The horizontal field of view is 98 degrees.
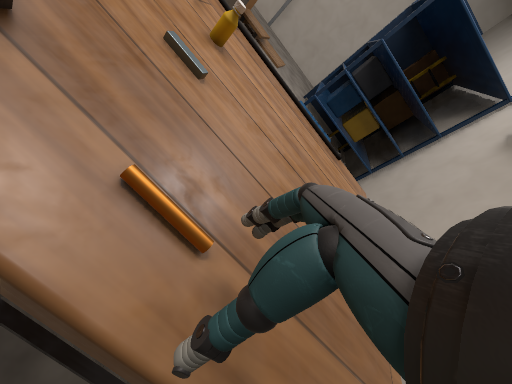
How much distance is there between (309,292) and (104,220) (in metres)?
0.166

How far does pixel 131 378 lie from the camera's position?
0.525 feet

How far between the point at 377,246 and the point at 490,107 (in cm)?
421.4

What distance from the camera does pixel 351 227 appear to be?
7.1 cm

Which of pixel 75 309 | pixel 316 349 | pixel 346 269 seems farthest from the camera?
pixel 316 349

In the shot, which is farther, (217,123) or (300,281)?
(217,123)

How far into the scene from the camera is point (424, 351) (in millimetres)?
37

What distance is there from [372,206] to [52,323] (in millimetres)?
202

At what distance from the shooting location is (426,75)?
158.57 inches

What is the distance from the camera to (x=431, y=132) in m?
3.471

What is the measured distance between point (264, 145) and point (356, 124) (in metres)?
3.791

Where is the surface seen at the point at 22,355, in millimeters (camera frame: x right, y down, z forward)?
(-670, 469, 641)

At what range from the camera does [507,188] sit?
6.533 ft

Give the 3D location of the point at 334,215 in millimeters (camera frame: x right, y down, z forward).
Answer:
(29, 9, 81)

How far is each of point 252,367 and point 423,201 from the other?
118.74 inches

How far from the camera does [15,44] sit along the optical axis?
0.186 metres

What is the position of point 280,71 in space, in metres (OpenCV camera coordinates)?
(0.500, -2.458, 4.556)

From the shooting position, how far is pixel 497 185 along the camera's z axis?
2.077 meters

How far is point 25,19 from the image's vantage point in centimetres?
20.2

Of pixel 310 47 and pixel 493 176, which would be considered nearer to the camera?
pixel 493 176

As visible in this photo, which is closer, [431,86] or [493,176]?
[493,176]

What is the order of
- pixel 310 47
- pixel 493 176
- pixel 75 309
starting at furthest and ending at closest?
pixel 310 47
pixel 493 176
pixel 75 309

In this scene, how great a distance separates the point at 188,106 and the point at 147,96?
0.197 ft
